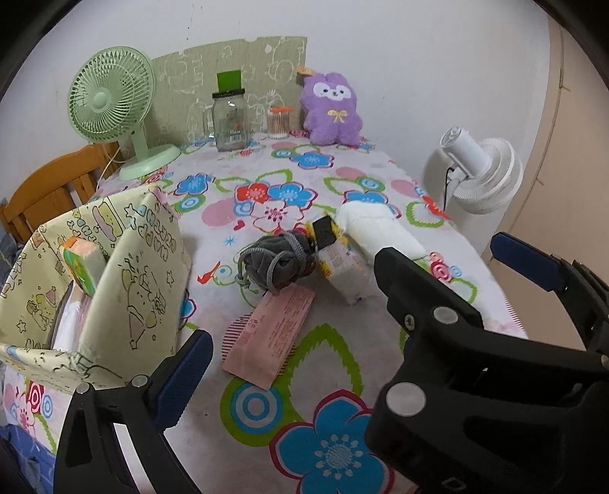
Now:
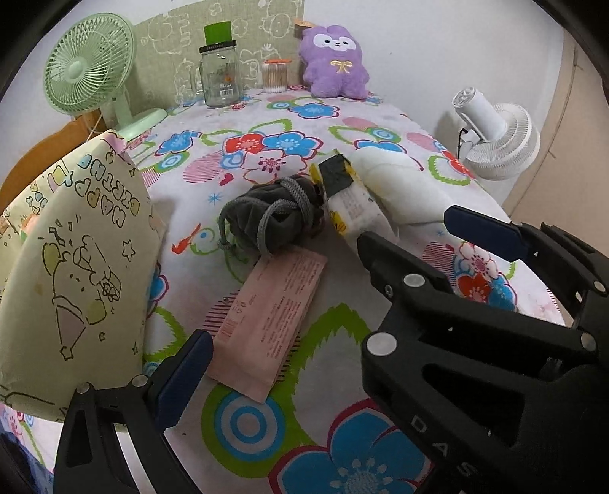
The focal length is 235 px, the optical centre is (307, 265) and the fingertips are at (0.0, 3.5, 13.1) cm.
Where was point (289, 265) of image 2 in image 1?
[288, 296]
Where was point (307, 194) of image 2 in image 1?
[302, 246]
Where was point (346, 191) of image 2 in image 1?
[331, 246]
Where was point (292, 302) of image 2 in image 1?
[290, 321]
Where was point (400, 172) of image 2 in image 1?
[377, 223]
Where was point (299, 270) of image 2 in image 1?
[295, 300]
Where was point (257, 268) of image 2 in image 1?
[265, 297]
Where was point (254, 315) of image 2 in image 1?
[263, 329]
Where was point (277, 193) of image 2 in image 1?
[281, 245]
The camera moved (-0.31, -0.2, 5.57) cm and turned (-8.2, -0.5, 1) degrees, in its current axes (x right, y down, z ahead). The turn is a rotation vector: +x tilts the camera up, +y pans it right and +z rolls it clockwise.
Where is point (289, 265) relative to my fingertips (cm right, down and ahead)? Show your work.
Same point in image 1: (288, 296)
Lens distortion: small
Without the rotation = (288, 296) rotated by (8.2, 0.5, -1) degrees = (290, 262)
Parallax in y = 262 - 265 = -3 px, too small to triangulate
Depth by eye ≈ 13.7 cm
Right of the camera = (x - centre x) · depth / focal length = (289 - 307) · 13.7 / 235 = -1.0 cm
Down from the camera = (y - centre y) · depth / focal length = (265 - 265) · 13.7 / 235 = 0.0 cm
Offset = (right, down, depth) - fingertips = (-1.0, 0.0, 13.7) - (0.0, 3.5, 13.1) = (-1.0, -3.5, 0.6) cm
Is that point where the fingertips would close? no
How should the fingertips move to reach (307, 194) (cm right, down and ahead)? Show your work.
Same point in image 1: (302, 246)
Lens distortion: too large to triangulate
Depth by eye ≈ 13.3 cm
Right of the camera ≈ 0.0 cm
Down from the camera ≈ -4.2 cm
Offset = (right, down, depth) - fingertips = (0.0, -4.2, 13.3) - (0.0, 3.5, 13.1) = (0.0, -7.7, 0.2) cm
Is that point where the fingertips would close? no
